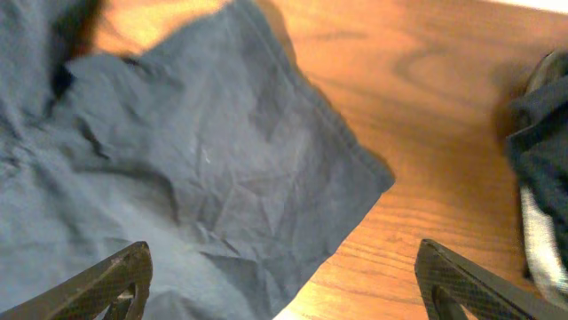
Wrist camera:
the dark cloth seen at 542,178 distance from viewpoint: 20.5 cm
end effector lateral offset to the dark cloth seen at 542,178: Right 18.7 cm
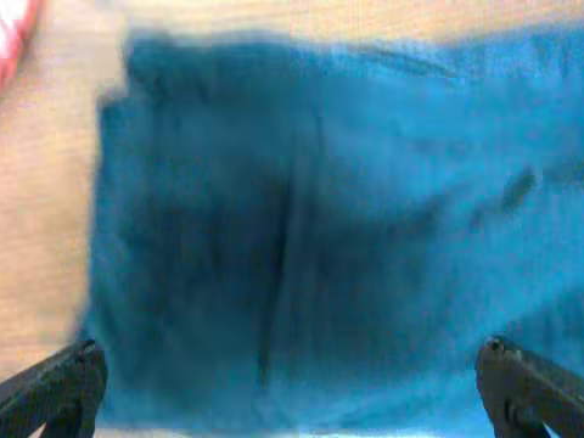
the blue cloth seen at 387,219 distance from viewpoint: 24.2 cm
end effector lateral offset to the blue cloth seen at 387,219: Right 5.9 cm
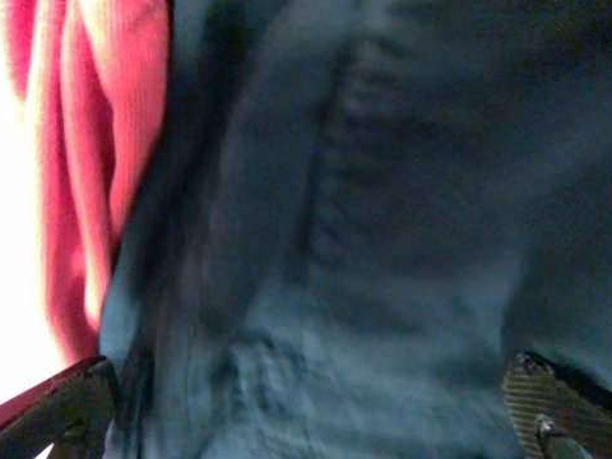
the red T-shirt seen at 93,152 distance from viewpoint: 8.4 cm
end effector lateral offset to the red T-shirt seen at 93,152: Left 4.4 cm
